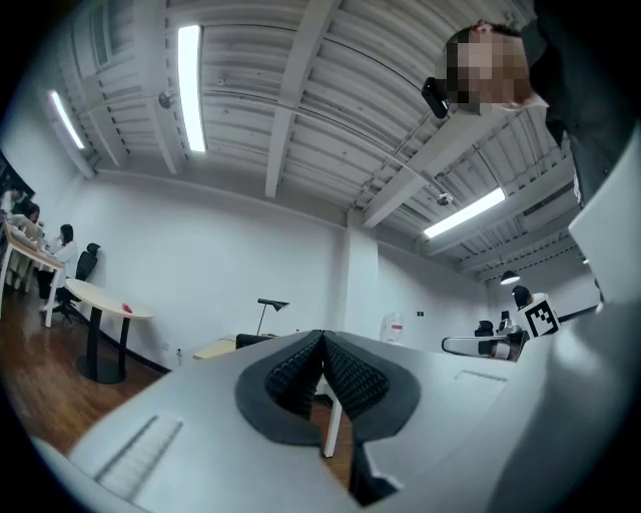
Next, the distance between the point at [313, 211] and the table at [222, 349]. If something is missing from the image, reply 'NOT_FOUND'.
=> about 2.17m
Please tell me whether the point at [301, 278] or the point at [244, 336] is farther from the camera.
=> the point at [301, 278]
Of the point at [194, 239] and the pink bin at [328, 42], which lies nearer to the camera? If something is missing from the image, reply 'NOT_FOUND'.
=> NOT_FOUND
